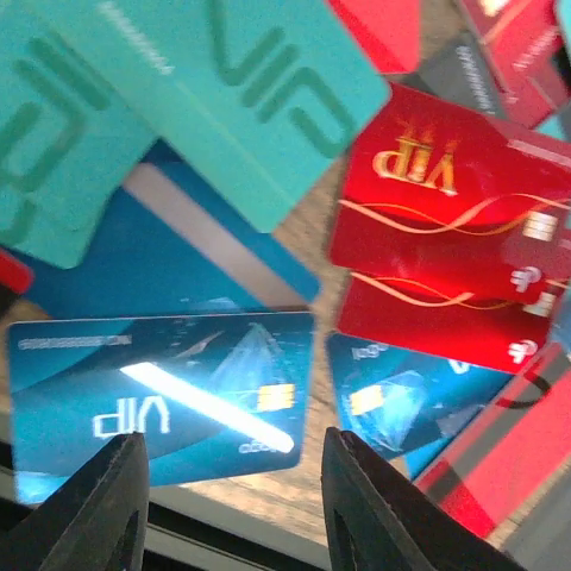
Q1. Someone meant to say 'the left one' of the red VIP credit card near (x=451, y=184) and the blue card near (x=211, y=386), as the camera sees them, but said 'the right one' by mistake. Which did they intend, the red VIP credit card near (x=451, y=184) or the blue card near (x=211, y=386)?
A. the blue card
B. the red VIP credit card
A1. A

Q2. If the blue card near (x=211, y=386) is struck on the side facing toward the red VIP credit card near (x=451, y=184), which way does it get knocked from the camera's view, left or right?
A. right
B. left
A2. B

